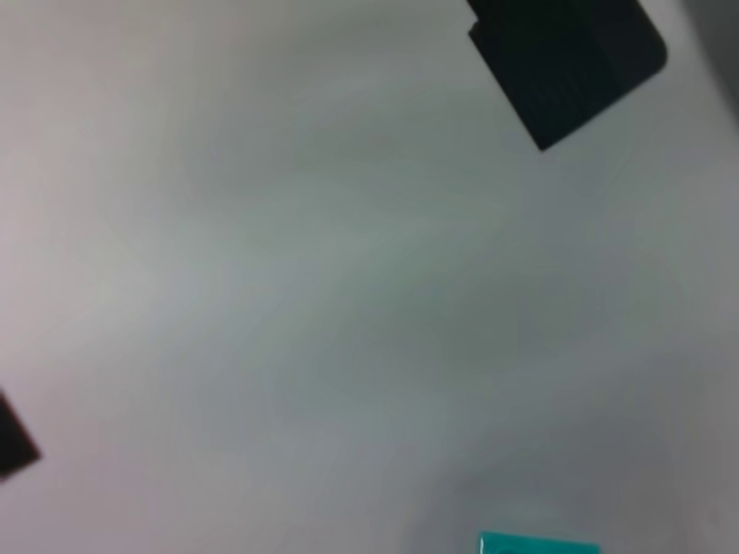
I'm wondering how far the surface at <685, 412> is from the surface at <247, 377>.
Options: 28.3 centimeters | 13.2 centimeters | 6.1 centimeters | 2.9 centimeters
13.2 centimeters
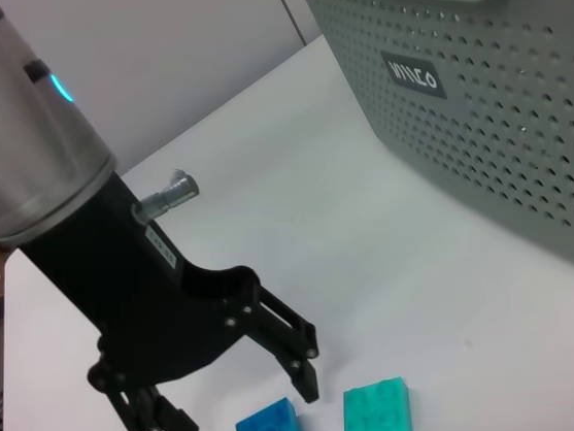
I'm wondering how far the surface at <278, 346> is from the surface at <155, 58>.
Options: 50.4 centimeters | 98.1 centimeters | 25.9 centimeters | 13.3 centimeters
50.4 centimeters
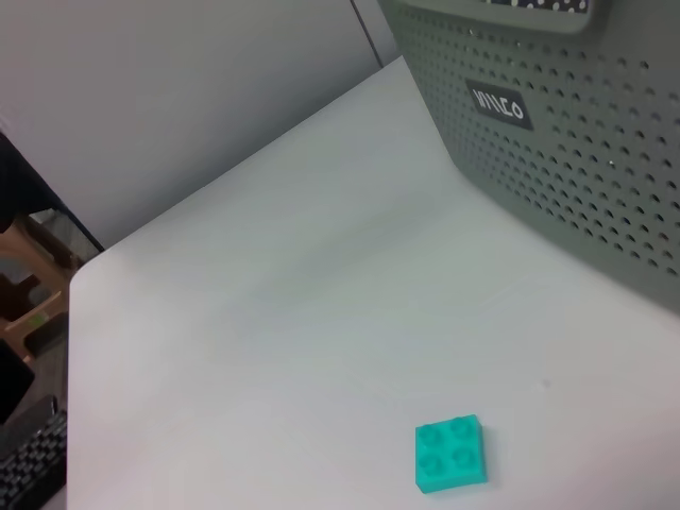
I'm wondering how far the surface at <412, 148> is from the surface at <158, 86>.
Options: 17.6 centimeters | 30.7 centimeters | 10.1 centimeters | 5.8 centimeters
30.7 centimeters
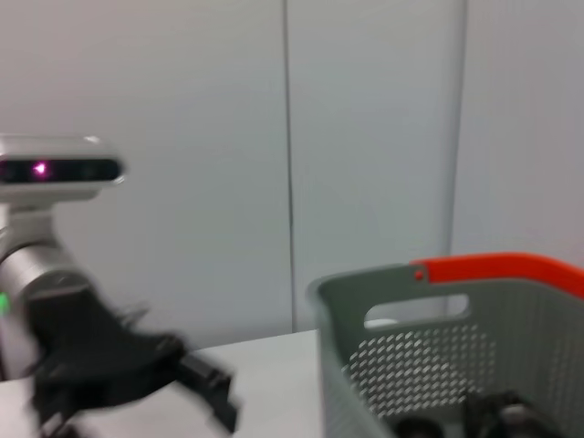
I'm wondering how far the surface at <276, 417> is from the surface at <101, 405>.
Options: 29.7 centimeters | 55.6 centimeters
29.7 centimeters
